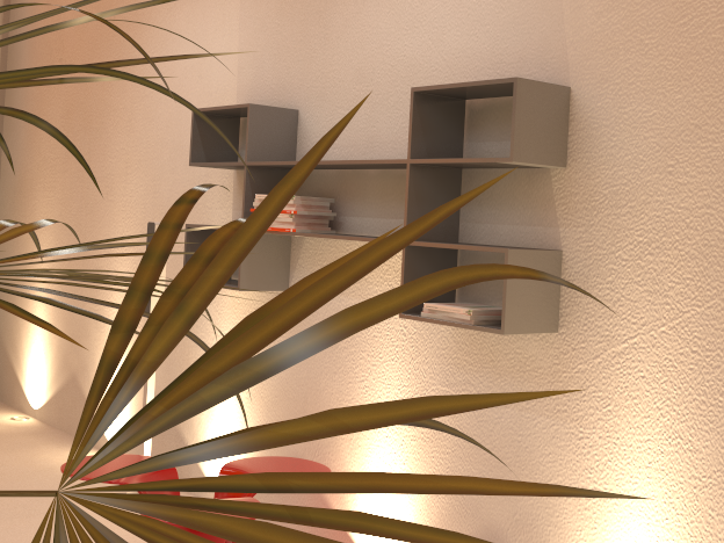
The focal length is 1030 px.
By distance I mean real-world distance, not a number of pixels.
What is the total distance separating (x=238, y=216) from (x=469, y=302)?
1.57m

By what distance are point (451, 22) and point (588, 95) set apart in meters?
0.71

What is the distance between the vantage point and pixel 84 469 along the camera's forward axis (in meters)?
1.03

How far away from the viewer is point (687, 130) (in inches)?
116

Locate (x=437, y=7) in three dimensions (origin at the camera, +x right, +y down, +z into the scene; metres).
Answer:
(0.28, -0.98, 3.76)

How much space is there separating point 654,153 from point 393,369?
1.38m

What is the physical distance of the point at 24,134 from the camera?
6933 mm

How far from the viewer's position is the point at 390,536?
105 centimetres

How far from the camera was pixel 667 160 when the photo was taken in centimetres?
299

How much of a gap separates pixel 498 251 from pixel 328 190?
1.26 metres

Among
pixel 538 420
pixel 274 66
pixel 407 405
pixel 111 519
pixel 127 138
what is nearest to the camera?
pixel 111 519

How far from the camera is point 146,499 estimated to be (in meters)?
1.03

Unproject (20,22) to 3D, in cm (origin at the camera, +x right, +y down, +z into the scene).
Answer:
(-37, -27, 110)

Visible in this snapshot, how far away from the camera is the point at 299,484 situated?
3.51 feet

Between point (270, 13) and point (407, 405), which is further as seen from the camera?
point (270, 13)

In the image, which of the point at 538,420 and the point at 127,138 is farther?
the point at 127,138

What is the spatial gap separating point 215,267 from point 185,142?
4185 mm

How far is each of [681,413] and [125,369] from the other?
2.21 metres

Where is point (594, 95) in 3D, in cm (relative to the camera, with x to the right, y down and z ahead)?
(73, -55, 320)

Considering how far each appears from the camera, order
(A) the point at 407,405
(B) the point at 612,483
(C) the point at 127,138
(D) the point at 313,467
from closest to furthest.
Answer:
(A) the point at 407,405
(B) the point at 612,483
(D) the point at 313,467
(C) the point at 127,138

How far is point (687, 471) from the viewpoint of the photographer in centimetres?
295

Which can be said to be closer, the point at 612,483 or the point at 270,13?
the point at 612,483

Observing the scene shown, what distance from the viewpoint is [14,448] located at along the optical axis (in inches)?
230
